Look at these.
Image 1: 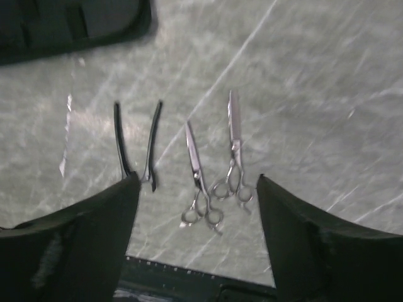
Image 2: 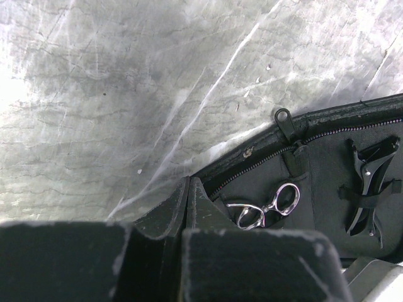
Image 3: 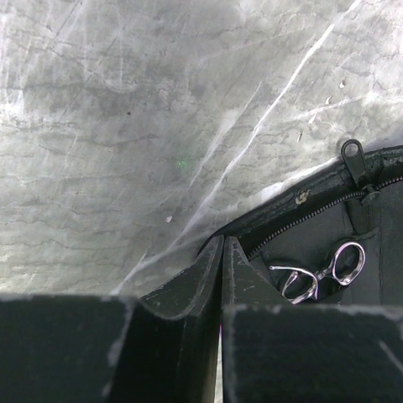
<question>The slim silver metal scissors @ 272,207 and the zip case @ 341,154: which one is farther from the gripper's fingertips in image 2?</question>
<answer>The zip case</answer>
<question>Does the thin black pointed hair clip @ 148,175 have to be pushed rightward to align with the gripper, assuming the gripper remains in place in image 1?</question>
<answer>Yes</answer>
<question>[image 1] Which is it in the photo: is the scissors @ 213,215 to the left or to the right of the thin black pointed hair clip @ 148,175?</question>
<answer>Right</answer>
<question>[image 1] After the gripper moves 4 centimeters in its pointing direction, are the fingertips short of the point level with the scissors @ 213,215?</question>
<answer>Yes</answer>
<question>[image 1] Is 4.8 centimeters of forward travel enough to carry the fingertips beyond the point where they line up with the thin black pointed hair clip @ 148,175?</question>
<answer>No</answer>
